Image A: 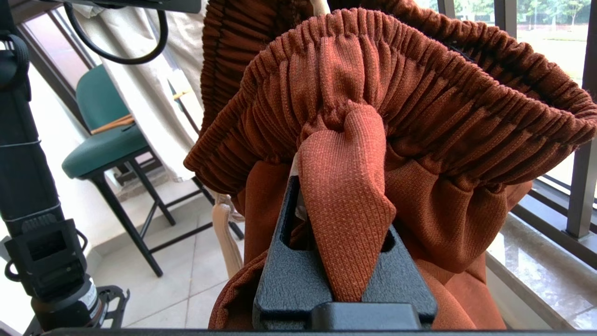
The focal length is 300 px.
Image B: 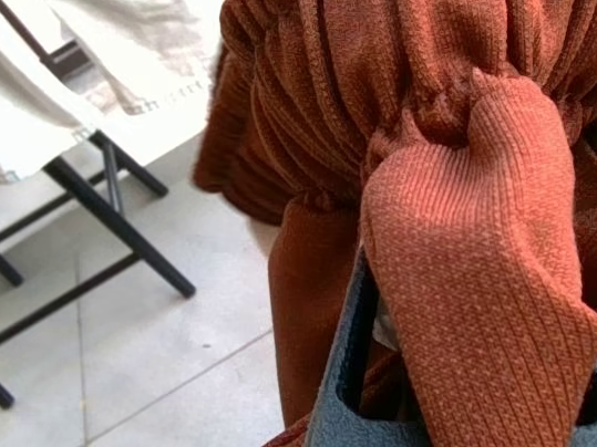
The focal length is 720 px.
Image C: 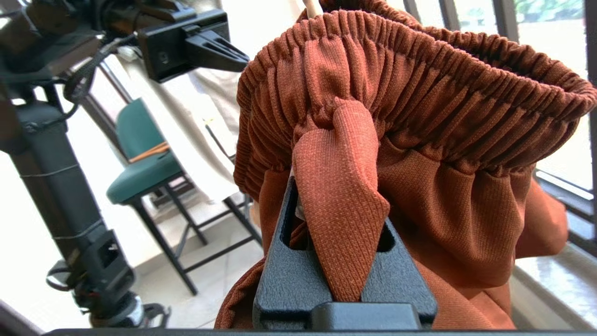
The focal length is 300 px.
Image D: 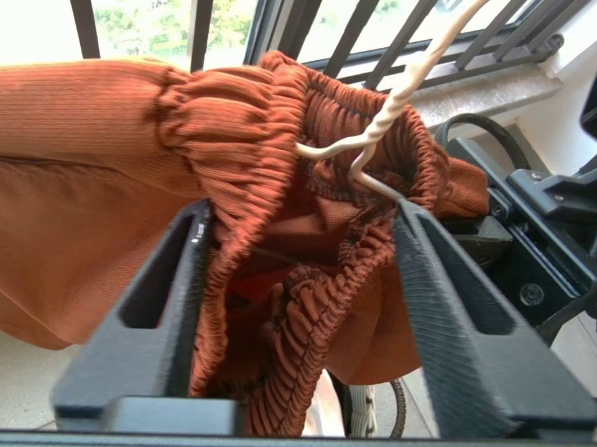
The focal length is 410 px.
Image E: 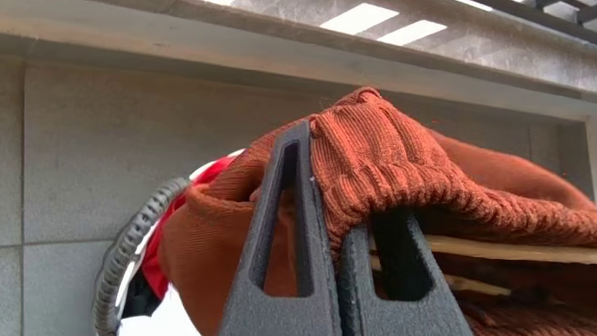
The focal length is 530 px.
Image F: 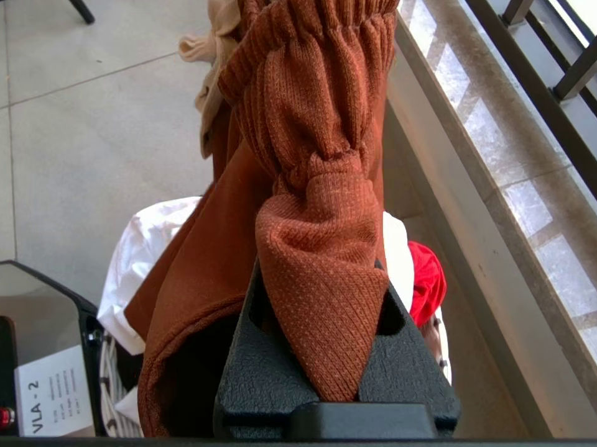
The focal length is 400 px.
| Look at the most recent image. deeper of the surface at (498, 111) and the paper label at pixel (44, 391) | surface at (498, 111) |
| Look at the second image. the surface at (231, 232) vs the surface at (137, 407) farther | surface at (231, 232) |
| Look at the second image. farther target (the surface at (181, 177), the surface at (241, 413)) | surface at (181, 177) |
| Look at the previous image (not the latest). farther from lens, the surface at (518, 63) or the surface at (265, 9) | surface at (518, 63) |
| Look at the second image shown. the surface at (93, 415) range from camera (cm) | 130.8 |
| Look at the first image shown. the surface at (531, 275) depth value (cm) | 50.0 |
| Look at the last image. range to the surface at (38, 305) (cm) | 53.9 |
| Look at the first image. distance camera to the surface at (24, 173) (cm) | 44.5 |
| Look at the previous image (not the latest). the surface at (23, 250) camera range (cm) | 68.9 |
